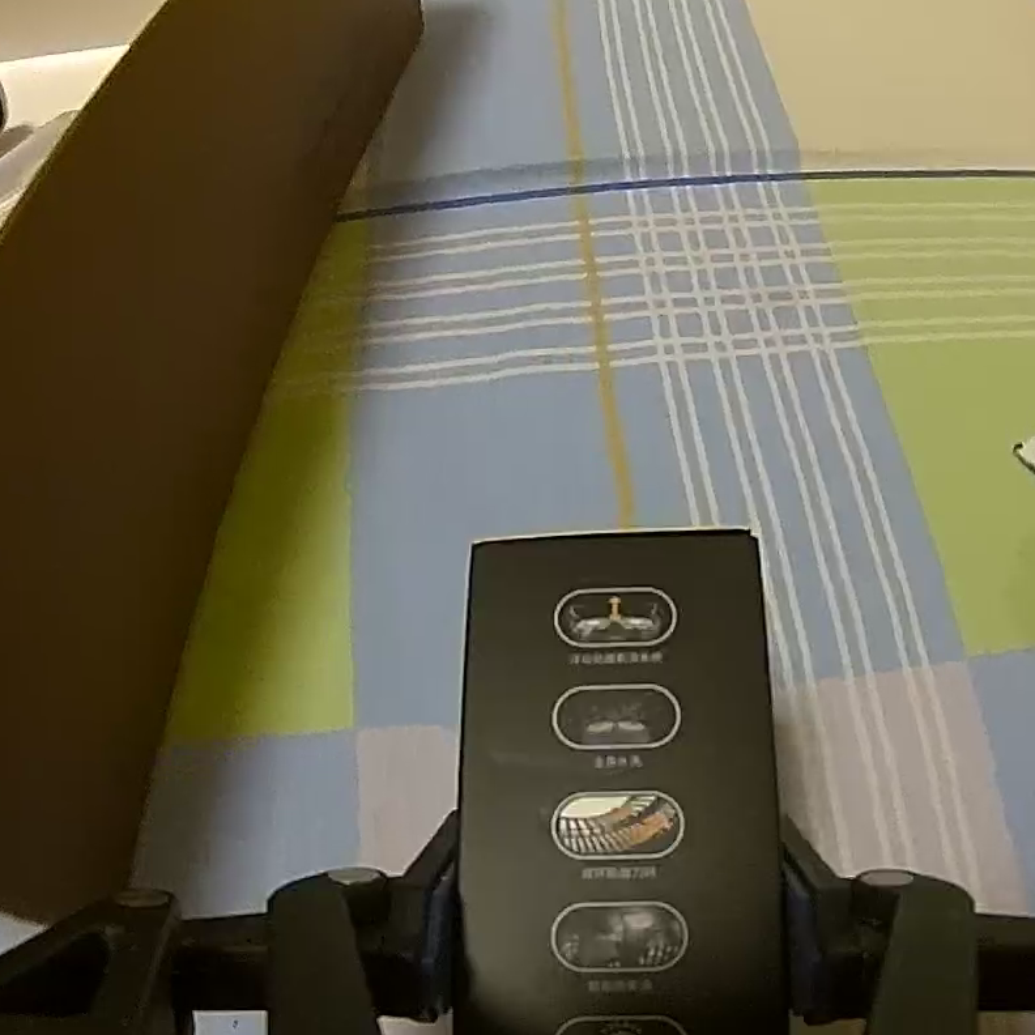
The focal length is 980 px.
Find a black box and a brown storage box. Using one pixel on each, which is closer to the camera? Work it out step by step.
Black box: pixel (622, 796), depth ≈ 12.5 cm
Brown storage box: pixel (136, 391), depth ≈ 18.1 cm
Comparison: 12.5 < 18.1
Answer: black box
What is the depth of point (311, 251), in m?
0.272
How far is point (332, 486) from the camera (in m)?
0.245
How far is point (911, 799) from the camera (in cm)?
21.3
